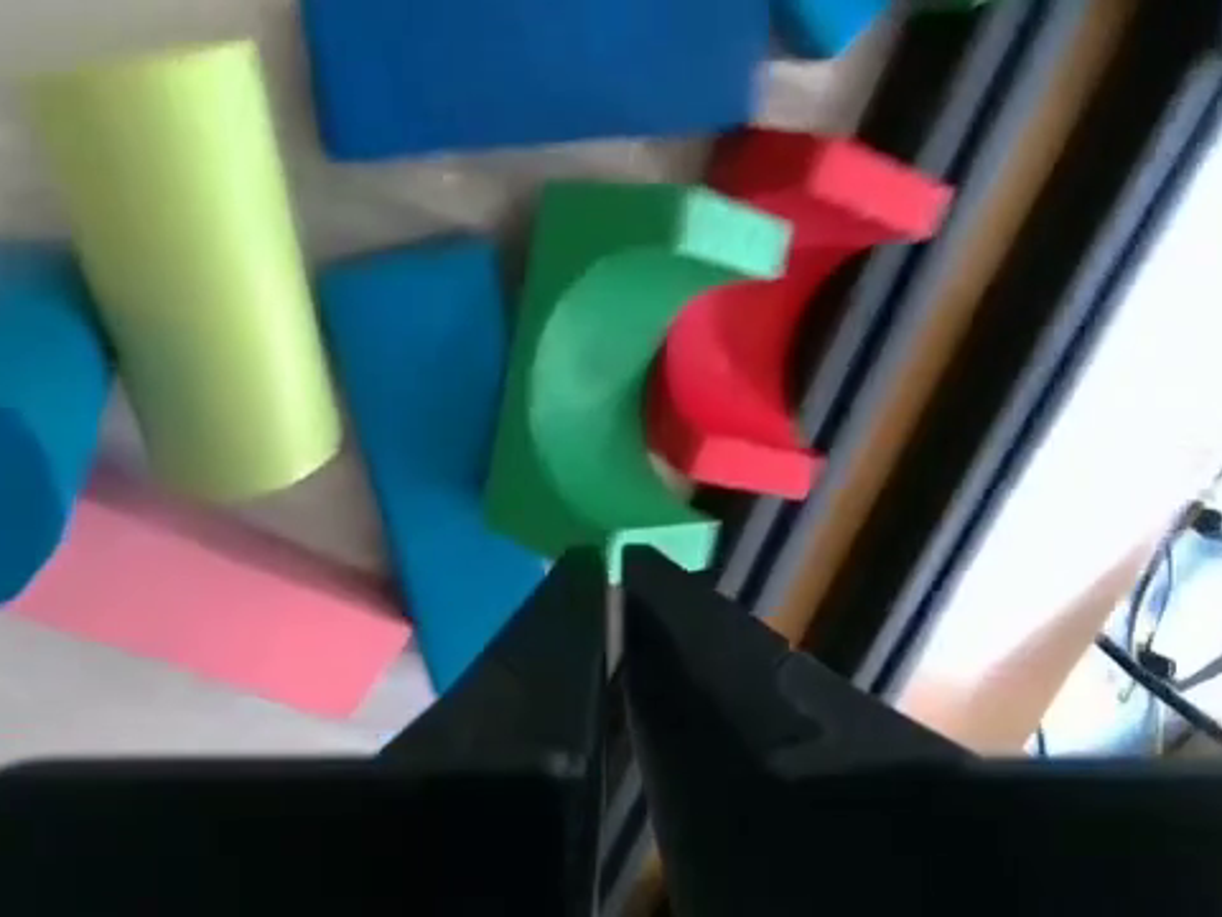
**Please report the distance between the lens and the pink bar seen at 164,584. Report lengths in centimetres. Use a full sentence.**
The pink bar seen at 164,584 appears at a camera distance of 13.8 cm.

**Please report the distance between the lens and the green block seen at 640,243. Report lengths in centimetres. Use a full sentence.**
The green block seen at 640,243 appears at a camera distance of 12.2 cm.

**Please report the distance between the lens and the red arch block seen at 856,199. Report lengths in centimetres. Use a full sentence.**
The red arch block seen at 856,199 appears at a camera distance of 13.6 cm.

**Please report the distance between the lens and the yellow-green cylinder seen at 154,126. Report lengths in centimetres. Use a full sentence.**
The yellow-green cylinder seen at 154,126 appears at a camera distance of 9.8 cm.

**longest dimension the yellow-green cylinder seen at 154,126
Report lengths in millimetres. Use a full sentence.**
At full length, the yellow-green cylinder seen at 154,126 measures close to 58 mm.

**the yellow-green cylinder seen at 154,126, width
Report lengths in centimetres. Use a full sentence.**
The yellow-green cylinder seen at 154,126 measures 2.7 cm across.

